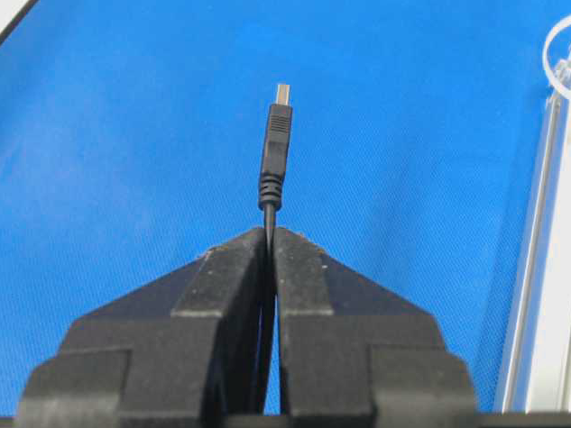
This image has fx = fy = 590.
[INFO] how much farther the point at (248, 214) is than the point at (217, 295): 15.9 cm
[INFO] the point at (511, 268) depth beyond the point at (338, 302): 15.8 cm
[INFO] the point at (354, 385) z distance from camera: 6.8 cm
[INFO] the point at (77, 26) z-depth: 29.7 cm
